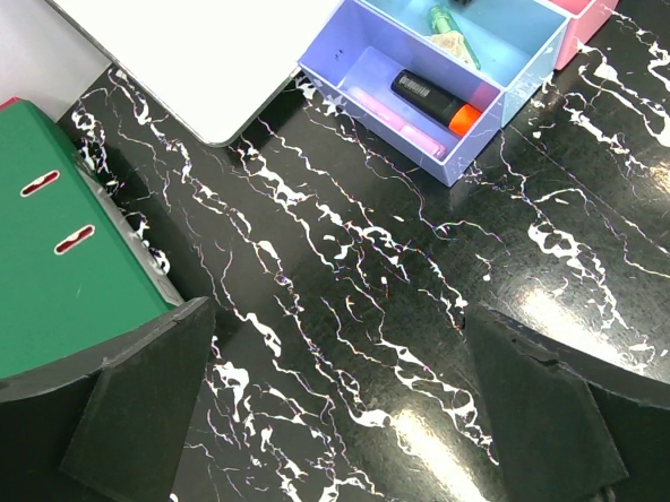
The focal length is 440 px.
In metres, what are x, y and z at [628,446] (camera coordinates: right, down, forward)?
(0.044, 0.029, 0.065)

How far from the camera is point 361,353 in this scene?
399mm

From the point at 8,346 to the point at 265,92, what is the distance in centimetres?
33.3

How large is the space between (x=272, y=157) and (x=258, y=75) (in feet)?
0.27

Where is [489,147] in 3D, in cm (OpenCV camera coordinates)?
(14.1, -9.5, 40.0)

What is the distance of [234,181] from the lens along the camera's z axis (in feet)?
1.55

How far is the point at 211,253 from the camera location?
465 mm

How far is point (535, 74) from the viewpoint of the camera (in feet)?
1.17

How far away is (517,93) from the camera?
0.35 m

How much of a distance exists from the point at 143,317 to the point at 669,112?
0.48 m

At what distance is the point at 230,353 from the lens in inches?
17.21

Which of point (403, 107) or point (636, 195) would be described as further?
point (403, 107)

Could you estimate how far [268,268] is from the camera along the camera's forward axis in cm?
44.2

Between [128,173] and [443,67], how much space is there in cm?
37.0

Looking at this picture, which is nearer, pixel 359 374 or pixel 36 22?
pixel 359 374

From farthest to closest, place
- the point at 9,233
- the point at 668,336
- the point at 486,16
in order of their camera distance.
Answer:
1. the point at 9,233
2. the point at 486,16
3. the point at 668,336

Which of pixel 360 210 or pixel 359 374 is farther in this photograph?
pixel 360 210

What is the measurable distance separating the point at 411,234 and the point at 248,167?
190mm

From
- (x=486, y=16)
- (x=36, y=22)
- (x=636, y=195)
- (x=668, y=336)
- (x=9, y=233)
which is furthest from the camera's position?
(x=36, y=22)

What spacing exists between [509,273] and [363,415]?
0.18 meters

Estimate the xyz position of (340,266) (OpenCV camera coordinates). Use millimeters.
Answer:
(5, 15, 421)

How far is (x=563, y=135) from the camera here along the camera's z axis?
0.38m

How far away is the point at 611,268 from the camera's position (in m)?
0.35
